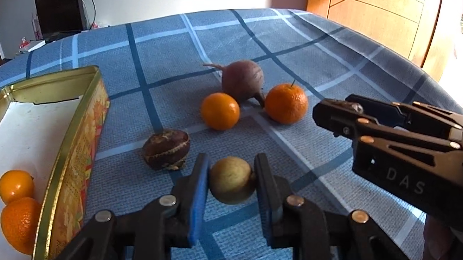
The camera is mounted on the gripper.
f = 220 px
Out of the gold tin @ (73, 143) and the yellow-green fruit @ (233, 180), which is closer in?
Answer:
yellow-green fruit
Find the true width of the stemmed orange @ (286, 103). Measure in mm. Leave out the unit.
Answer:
47
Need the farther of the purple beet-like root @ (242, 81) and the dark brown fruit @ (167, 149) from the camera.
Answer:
purple beet-like root
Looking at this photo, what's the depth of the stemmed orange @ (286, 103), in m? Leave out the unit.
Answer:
0.215
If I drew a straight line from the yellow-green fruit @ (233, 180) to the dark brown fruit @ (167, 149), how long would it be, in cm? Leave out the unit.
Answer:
7.8
